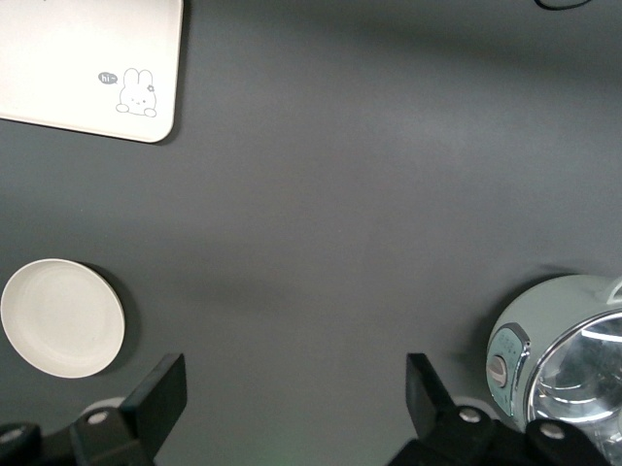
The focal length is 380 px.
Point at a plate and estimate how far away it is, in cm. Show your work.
Location: (63, 322)
Edges: (17, 272), (108, 363)
Span in pixels = √((108 - 17)² + (363 - 272)²) = 129 px
Actual span ≈ 20.0 cm
Depth = focal length × actual span / span in pixels = 380 × 20.0 / 129 = 58.9 cm
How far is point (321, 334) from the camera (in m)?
0.59
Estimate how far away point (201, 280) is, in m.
0.58
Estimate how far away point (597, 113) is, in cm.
49.8
